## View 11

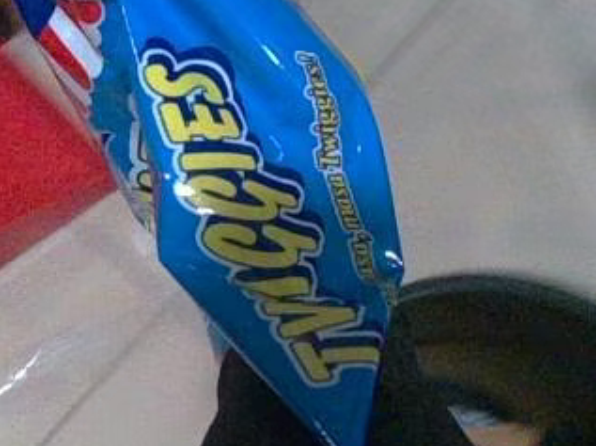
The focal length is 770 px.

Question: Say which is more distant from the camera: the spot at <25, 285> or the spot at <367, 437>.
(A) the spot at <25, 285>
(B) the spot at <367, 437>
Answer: A

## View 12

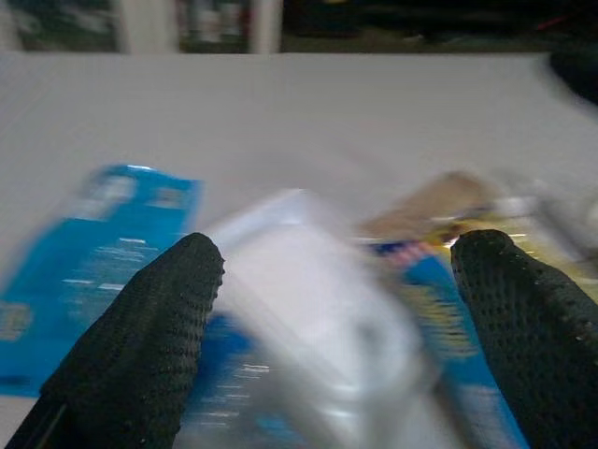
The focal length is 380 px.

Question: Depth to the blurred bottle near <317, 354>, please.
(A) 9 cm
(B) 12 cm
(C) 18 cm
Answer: C

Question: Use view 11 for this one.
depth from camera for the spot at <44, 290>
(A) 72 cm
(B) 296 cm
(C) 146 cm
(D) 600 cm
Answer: A

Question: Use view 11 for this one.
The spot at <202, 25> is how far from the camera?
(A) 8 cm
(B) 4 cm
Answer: A

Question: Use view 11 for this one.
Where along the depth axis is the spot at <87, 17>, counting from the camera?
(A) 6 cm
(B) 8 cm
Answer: B

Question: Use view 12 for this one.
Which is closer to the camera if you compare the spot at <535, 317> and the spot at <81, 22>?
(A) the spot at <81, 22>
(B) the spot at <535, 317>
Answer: B

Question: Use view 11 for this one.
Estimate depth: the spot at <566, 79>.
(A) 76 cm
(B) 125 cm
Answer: A

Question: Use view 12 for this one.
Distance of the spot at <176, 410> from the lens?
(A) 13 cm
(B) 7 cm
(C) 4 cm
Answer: B

